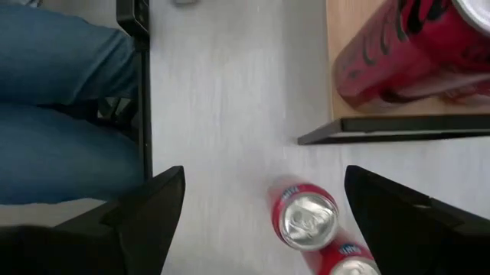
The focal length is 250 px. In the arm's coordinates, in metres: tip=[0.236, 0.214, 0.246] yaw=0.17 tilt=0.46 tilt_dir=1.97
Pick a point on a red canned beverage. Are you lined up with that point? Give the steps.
Red canned beverage: at (344, 258)
Going straight down, the gripper lands at: (270, 165)
Error right in the image ≈ 0.067 m
Error up in the image ≈ -0.079 m
Image right, in the arm's axes = (cos(yaw), sin(yaw)) = (cos(0.17), sin(0.17)) = (0.986, 0.169)
Image up, in the arm's axes = (-sin(yaw), cos(yaw)) = (-0.169, 0.986)
Move = error right × image right + error up × image up = 0.067 × (0.986, 0.169) + (-0.079) × (-0.169, 0.986) = (0.079, -0.067) m
Target = tip + move = (0.236, 0.214) + (0.079, -0.067) = (0.315, 0.147) m
Distance to move = √(0.079² + (-0.067)²) = 0.104 m
Lined up (within 0.02 m)? 0.104 ≥ 0.02, so no
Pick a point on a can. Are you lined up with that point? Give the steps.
Can: at (302, 203)
Going straight down, the gripper lands at: (270, 165)
Error right in the image ≈ 0.029 m
Error up in the image ≈ -0.032 m
Image right, in the arm's axes = (cos(yaw), sin(yaw)) = (cos(0.17), sin(0.17)) = (0.986, 0.169)
Image up, in the arm's axes = (-sin(yaw), cos(yaw)) = (-0.169, 0.986)
Move = error right × image right + error up × image up = 0.029 × (0.986, 0.169) + (-0.032) × (-0.169, 0.986) = (0.034, -0.027) m
Target = tip + move = (0.236, 0.214) + (0.034, -0.027) = (0.270, 0.187) m
Distance to move = √(0.034² + (-0.027)²) = 0.043 m
Lined up (within 0.02 m)? 0.043 ≥ 0.02, so no
